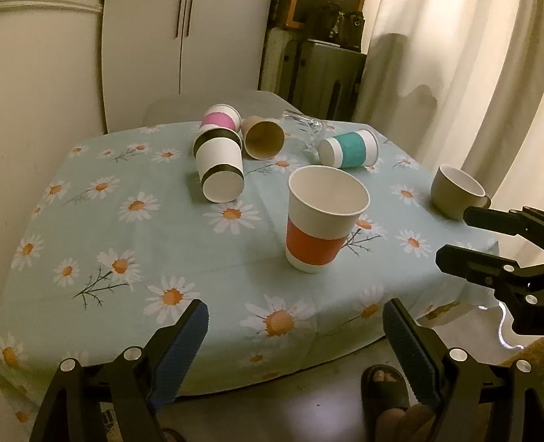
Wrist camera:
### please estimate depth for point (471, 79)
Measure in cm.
62.2

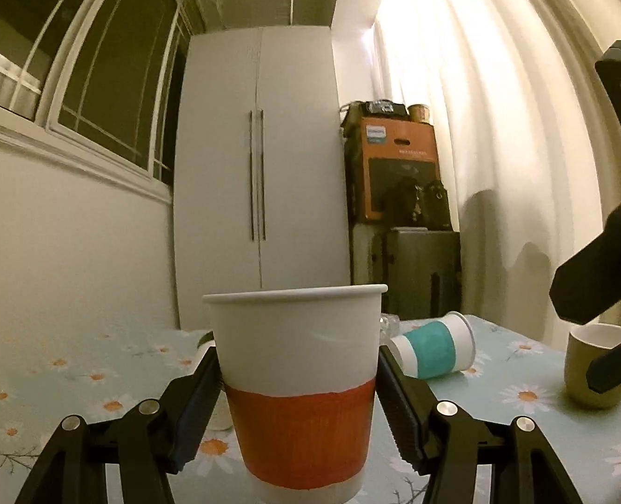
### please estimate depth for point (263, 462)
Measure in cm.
8.2

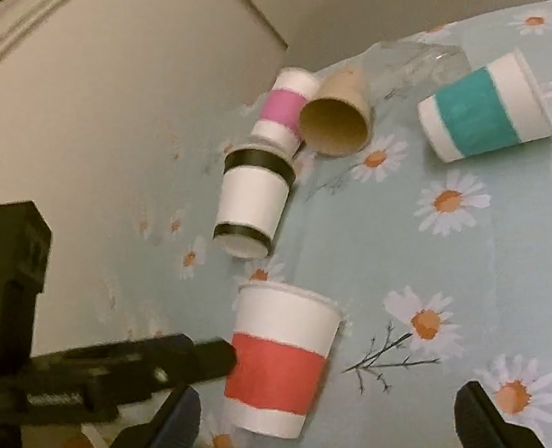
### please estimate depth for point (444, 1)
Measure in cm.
57.2

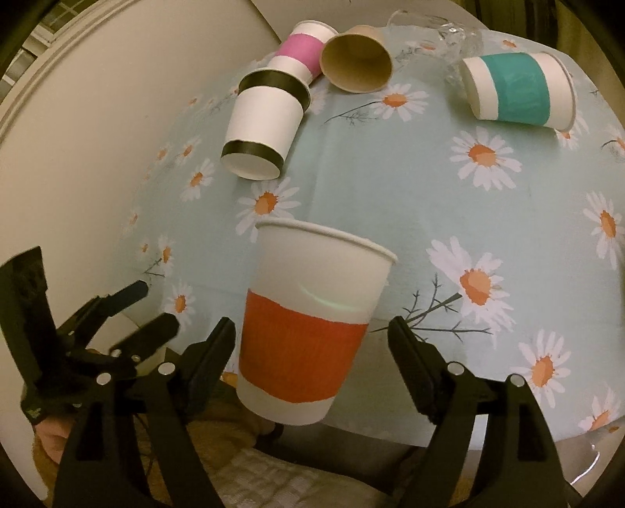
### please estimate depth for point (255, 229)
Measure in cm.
19.9

